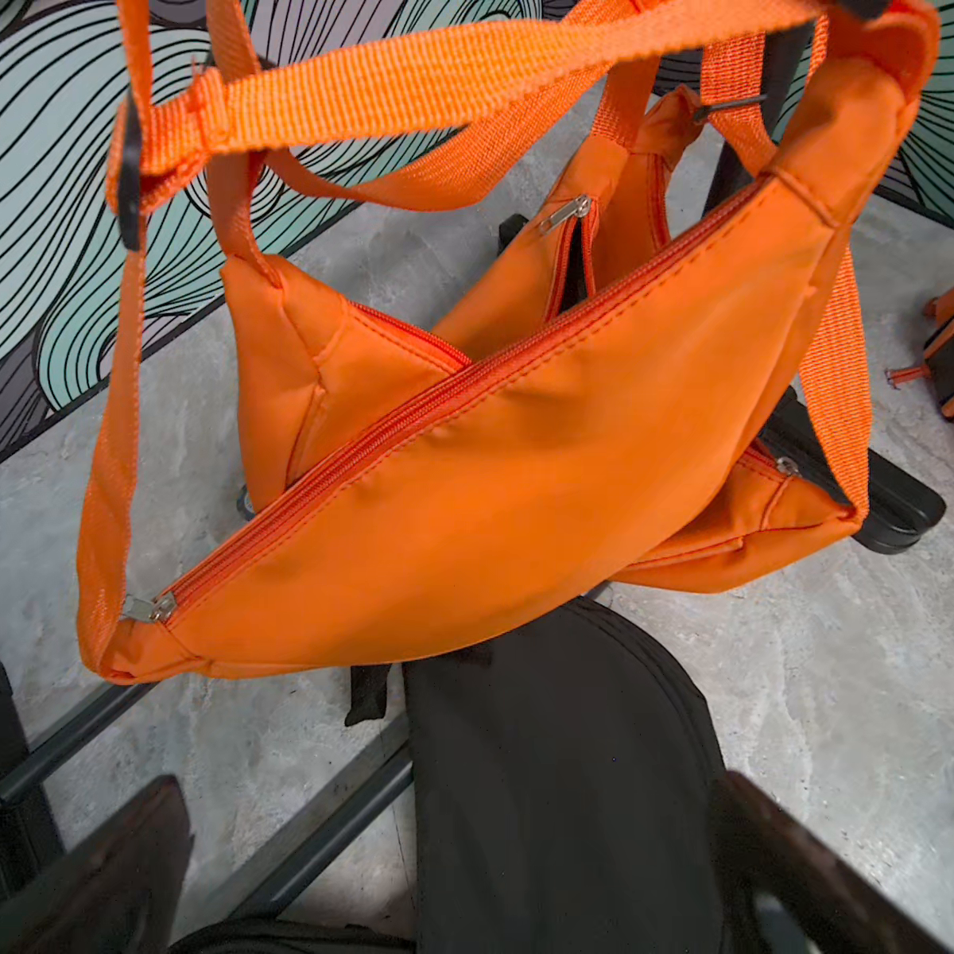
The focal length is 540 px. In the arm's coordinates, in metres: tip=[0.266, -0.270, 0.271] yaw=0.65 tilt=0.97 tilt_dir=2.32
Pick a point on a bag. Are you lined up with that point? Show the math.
Bag: pixel (520, 455)
Going straight down, the gripper lands at: (501, 793)
Error right in the image ~ 0.019 m
Error up in the image ~ 0.102 m
Image right, in the arm's axes = (cos(yaw), sin(yaw)) = (cos(0.65), sin(0.65)) = (0.796, 0.605)
Image up, in the arm's axes = (-sin(yaw), cos(yaw)) = (-0.605, 0.796)
Move = error right * image right + error up * image up = 0.019 * (0.796, 0.605) + 0.102 * (-0.605, 0.796) = (-0.047, 0.093) m
Goal = tip + move = (0.266, -0.270) + (-0.047, 0.093) = (0.219, -0.177) m
Distance to move = sqrt((-0.047)**2 + 0.093**2) = 0.104 m
Lined up (within 0.02 m)? 0.104 >= 0.02, so no
